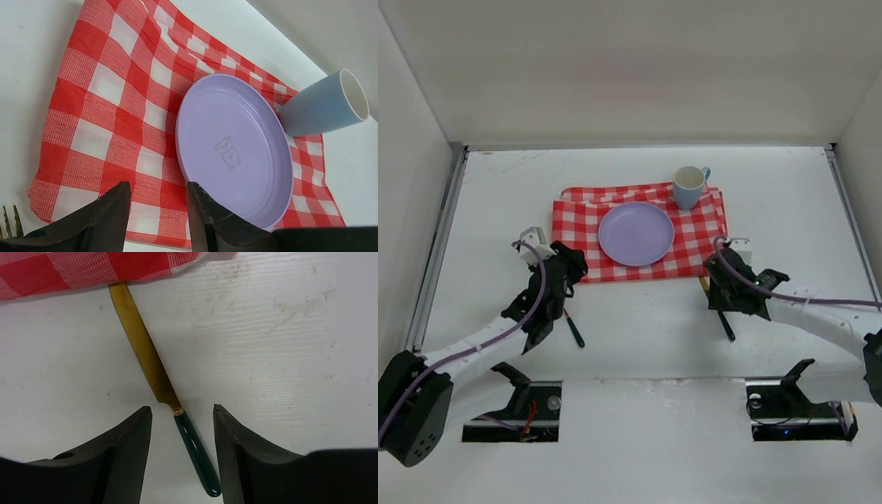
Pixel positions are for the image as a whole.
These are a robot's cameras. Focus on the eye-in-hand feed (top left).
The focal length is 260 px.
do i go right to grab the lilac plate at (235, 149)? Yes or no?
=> Yes
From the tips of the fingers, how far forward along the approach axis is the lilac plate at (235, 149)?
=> Roughly 0.139 m ahead of the tips.
